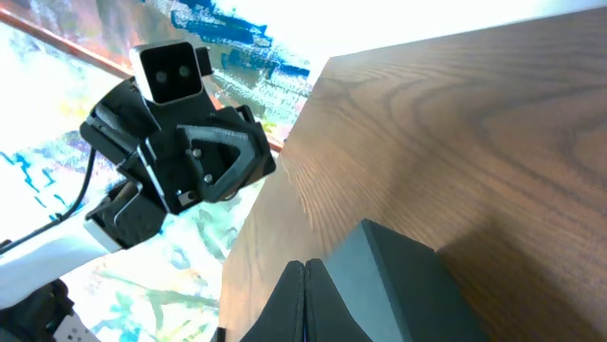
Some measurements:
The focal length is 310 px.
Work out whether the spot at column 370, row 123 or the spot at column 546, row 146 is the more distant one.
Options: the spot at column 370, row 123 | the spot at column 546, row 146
the spot at column 370, row 123
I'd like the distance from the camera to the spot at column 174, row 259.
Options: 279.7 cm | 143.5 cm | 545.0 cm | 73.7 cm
143.5 cm
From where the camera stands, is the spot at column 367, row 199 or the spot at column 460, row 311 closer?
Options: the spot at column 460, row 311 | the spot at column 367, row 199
the spot at column 460, row 311
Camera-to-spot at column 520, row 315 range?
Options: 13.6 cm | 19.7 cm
19.7 cm
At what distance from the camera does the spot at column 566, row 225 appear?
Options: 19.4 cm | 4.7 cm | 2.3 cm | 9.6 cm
19.4 cm
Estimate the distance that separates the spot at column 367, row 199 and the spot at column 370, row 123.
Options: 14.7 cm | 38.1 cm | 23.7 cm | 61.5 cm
14.7 cm
